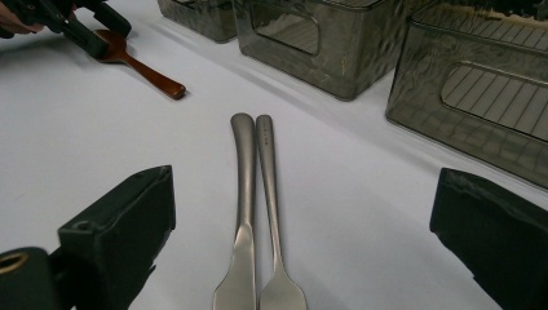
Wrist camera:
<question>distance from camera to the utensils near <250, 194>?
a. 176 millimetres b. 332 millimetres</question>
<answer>a</answer>
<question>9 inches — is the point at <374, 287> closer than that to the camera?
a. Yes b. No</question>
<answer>a</answer>
